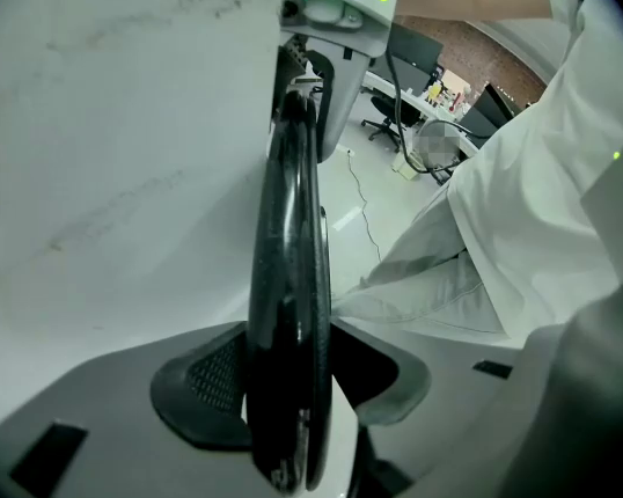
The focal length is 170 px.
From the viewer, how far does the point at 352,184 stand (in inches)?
62.07

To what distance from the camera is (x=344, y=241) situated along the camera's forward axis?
1.296 metres

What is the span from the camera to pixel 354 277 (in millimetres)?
1204

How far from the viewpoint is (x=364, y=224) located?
142.1 cm

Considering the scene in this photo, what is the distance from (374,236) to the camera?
4.591ft

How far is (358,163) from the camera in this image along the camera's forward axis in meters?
1.744

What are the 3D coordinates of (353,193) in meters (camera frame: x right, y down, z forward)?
(0.387, -0.494, 1.527)

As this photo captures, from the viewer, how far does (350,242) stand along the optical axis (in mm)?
1310

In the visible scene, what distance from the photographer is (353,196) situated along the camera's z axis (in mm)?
1517

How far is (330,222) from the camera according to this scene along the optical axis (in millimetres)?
1331
